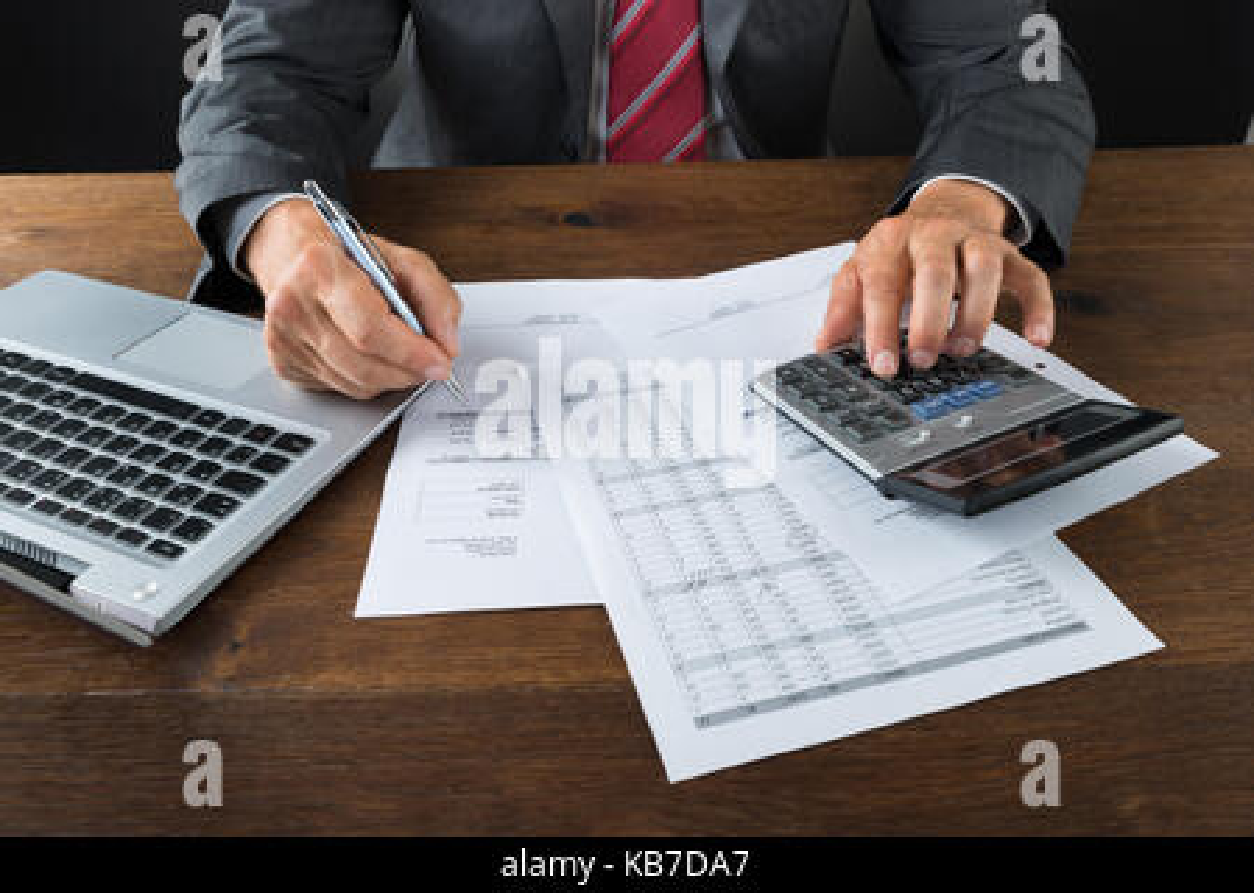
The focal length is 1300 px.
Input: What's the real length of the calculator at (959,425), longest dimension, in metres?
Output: 0.180m
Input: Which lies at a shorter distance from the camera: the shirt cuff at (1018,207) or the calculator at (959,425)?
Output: the calculator
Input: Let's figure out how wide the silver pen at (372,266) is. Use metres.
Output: 0.010m
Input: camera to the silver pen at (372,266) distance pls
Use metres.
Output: 0.596m
